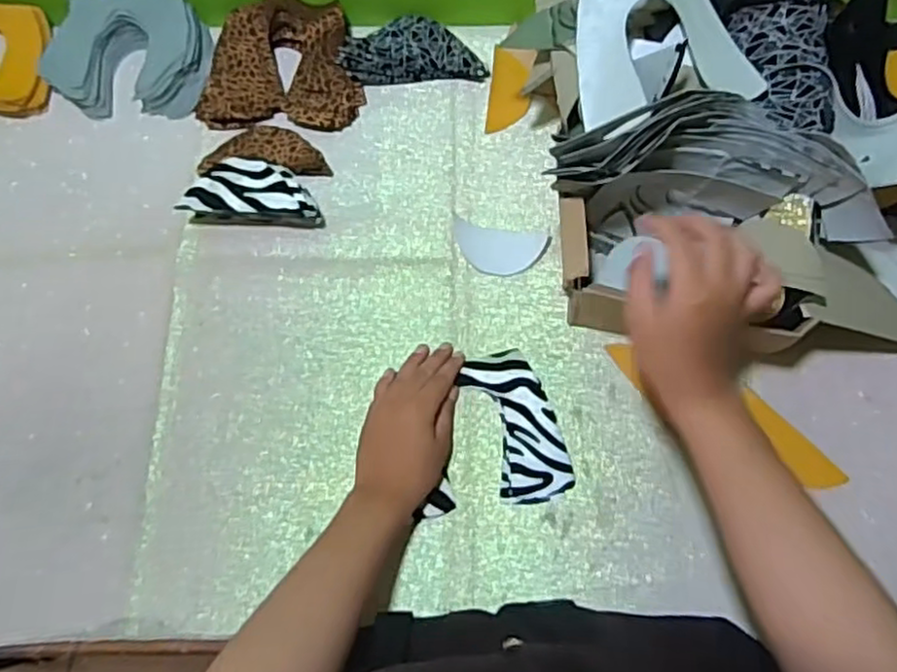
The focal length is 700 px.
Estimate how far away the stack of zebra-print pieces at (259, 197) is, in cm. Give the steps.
Endpoints: (176, 203), (321, 210)
Actual size ≈ 13.9 cm
Size in the image = √((321 − 176)² + (210 − 203)²) = 145 px
Depth = focal length × actual size / size in the image = 700 × 13.9 / 145 = 67.1 cm
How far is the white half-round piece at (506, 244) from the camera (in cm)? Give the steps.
Endpoints: (453, 232), (546, 249)
Actual size ≈ 9.1 cm
Size in the image = √((546 − 453)² + (249 − 232)²) = 95 px
Depth = focal length × actual size / size in the image = 700 × 9.1 / 95 = 67.1 cm
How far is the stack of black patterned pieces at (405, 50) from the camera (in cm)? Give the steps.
Endpoints: (340, 64), (479, 56)
Actual size ≈ 14.9 cm
Size in the image = √((479 − 340)² + (64 − 56)²) = 139 px
Depth = focal length × actual size / size in the image = 700 × 14.9 / 139 = 75.0 cm
